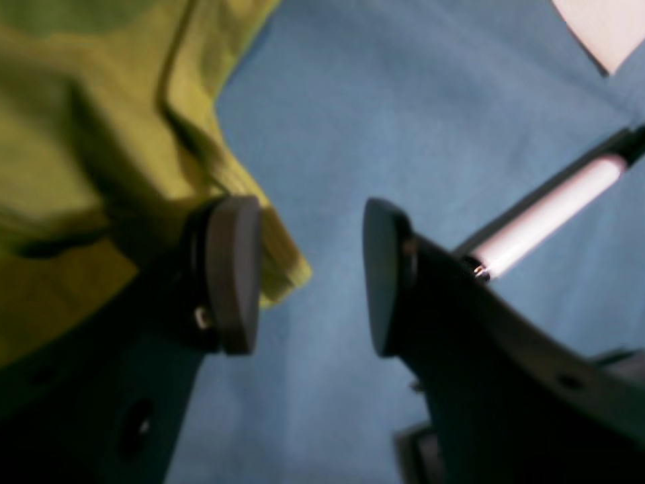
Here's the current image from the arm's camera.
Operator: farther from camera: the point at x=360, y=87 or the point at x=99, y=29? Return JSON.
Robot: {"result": "point at x=360, y=87"}
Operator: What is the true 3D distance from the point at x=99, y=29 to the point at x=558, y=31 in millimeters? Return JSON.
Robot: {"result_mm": 224}
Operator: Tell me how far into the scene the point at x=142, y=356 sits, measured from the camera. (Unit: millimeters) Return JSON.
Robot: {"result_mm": 66}
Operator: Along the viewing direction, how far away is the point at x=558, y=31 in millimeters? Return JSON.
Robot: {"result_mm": 202}
